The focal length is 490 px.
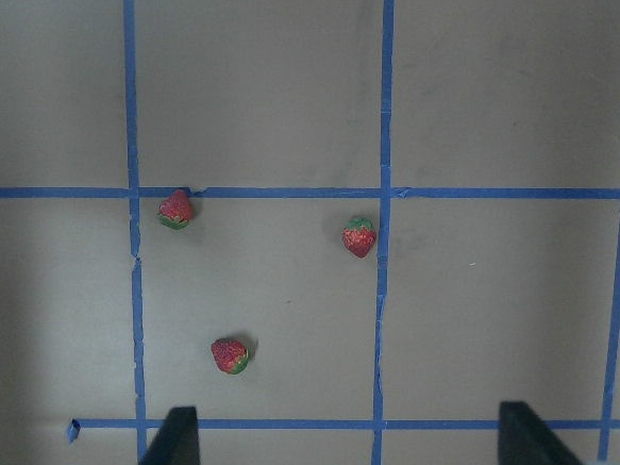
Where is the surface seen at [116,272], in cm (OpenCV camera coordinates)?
(-19.0, 4.0, 48.4)

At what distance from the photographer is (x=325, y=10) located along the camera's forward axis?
456 mm

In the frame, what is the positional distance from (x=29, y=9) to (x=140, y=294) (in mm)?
284

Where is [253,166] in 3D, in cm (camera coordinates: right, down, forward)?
(-5.4, -6.3, 47.3)

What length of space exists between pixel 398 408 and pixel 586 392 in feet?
0.632

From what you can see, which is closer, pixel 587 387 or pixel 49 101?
pixel 49 101

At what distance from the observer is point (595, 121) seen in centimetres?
46.9

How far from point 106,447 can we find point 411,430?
0.314 m

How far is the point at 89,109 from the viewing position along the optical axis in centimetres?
46.6

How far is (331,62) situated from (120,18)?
19.8 cm

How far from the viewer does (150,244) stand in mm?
481

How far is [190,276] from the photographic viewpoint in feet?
1.592

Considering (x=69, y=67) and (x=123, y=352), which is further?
(x=123, y=352)

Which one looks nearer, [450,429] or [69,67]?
[69,67]

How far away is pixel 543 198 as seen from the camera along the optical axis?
47.8 centimetres

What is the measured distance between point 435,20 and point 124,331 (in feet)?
1.383

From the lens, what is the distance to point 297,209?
47.8 cm

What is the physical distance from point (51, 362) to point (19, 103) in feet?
0.835

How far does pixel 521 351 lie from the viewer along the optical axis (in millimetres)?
496

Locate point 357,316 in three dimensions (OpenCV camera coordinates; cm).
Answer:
(4.8, 8.4, 49.1)

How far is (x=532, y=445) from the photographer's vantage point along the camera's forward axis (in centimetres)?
12.2
